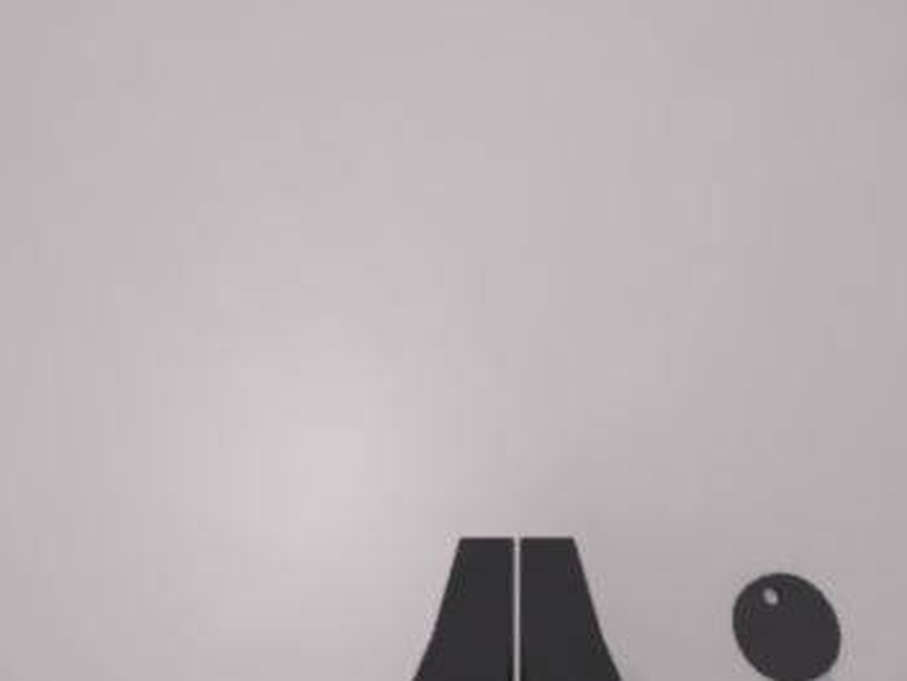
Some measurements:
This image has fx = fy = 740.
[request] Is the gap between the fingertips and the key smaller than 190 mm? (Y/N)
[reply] Y.
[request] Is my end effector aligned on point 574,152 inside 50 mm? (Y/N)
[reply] N.
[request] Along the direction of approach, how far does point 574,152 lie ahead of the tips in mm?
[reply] 141
